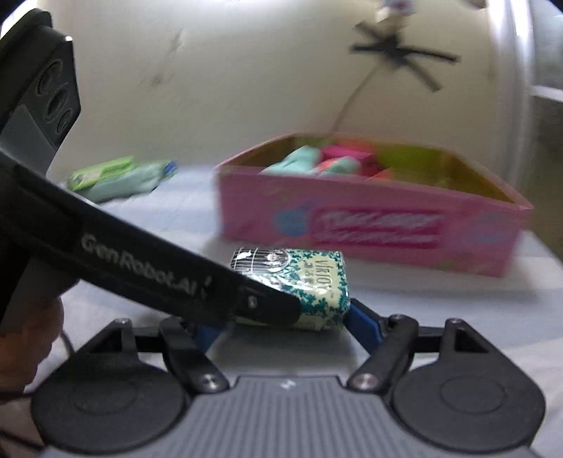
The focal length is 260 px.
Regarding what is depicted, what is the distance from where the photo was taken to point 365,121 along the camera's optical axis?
44.7cm

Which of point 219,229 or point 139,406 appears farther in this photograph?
point 219,229

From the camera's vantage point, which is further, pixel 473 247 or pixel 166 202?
pixel 166 202

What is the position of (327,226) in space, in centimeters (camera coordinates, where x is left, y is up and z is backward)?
(-3.4, 1.4, -22.1)

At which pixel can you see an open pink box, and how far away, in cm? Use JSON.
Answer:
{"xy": [369, 226], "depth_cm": 21.2}

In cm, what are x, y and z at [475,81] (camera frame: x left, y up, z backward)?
(-38.1, 32.6, -34.7)

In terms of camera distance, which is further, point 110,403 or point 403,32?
point 403,32

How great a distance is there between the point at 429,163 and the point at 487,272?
0.268m

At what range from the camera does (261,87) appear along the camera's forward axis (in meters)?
0.433

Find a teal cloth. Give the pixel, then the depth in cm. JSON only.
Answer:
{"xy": [130, 183], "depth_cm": 35.7}

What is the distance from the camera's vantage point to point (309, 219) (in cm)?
22.1

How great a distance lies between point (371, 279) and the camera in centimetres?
20.5

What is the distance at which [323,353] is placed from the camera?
148 millimetres

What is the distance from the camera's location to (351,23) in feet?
1.117

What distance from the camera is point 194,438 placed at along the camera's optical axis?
38mm

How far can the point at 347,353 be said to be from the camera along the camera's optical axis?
0.482ft

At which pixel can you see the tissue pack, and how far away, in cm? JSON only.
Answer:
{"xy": [313, 282], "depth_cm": 12.6}

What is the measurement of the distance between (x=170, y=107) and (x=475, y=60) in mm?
647

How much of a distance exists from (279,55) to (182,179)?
0.292 meters

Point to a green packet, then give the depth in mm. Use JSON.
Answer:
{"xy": [102, 173], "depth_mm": 342}

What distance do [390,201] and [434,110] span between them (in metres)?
0.371
